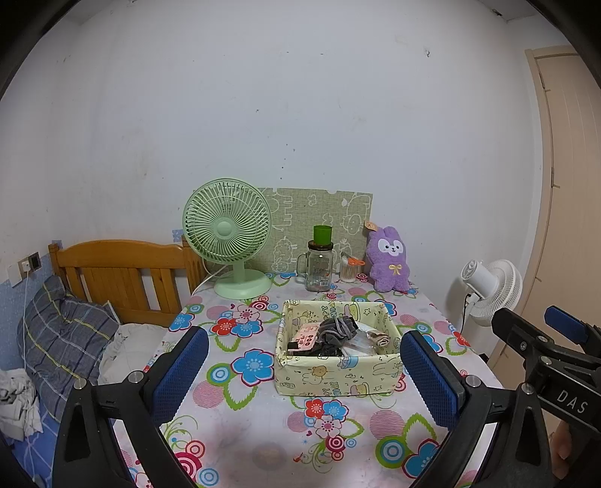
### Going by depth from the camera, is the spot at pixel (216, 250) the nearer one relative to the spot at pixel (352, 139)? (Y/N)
Y

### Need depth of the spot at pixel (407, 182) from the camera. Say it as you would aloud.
seven hundred twelve millimetres

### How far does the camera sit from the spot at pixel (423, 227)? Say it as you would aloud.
seven hundred seventy-five millimetres

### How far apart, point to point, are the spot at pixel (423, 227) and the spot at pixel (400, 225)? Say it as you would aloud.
one hundred two millimetres

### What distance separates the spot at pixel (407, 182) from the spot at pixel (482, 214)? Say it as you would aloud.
four hundred thirty-one millimetres

